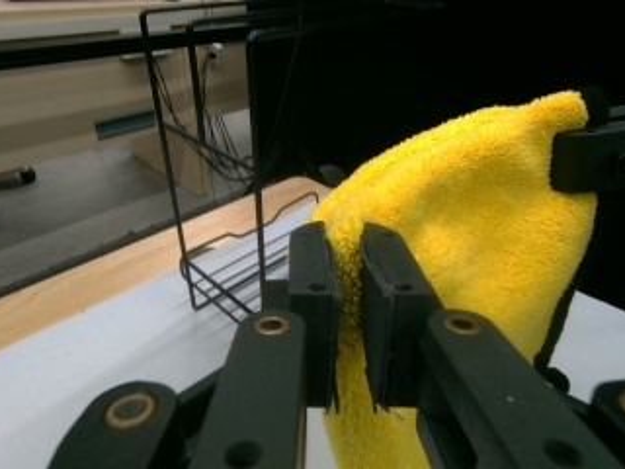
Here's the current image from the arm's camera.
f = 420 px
What's the camera depth reading for pixel (53, 348)? Answer: 35.4 cm.
Farther one, pixel (133, 253) or pixel (26, 26)? Answer: Pixel (26, 26).
Estimate, in the real 3D scene, the distance from pixel (278, 241) to pixel (53, 348). Answer: 25.7 cm.
What's the straight distance from pixel (55, 90) over to pixel (26, 26)? Answer: 19.1 cm.
What's the depth to pixel (278, 241)? Answer: 51.2 cm.
Looking at this photo, what's the depth of pixel (55, 90)? Answer: 120.2 cm.
Find the distance between pixel (110, 90) and the camera. Answer: 131.4 cm.
